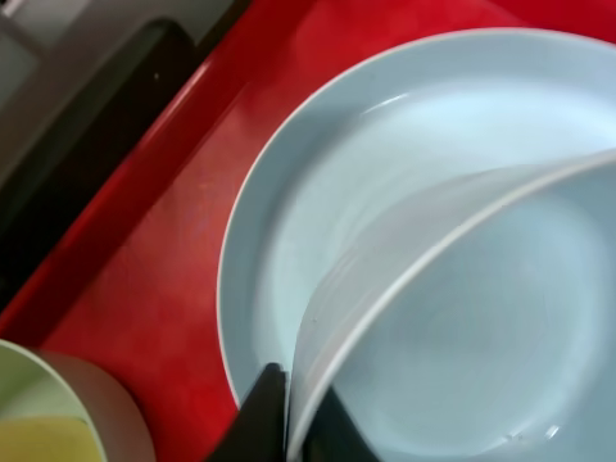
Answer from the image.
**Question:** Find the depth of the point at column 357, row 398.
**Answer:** 14.5 centimetres or so.

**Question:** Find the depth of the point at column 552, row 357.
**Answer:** 13.9 centimetres or so.

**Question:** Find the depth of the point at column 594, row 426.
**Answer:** 13.4 centimetres or so.

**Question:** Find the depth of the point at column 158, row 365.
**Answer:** 17.0 centimetres or so.

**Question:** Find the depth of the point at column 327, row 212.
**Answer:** 16.6 centimetres or so.

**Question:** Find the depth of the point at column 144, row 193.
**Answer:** 17.9 centimetres or so.

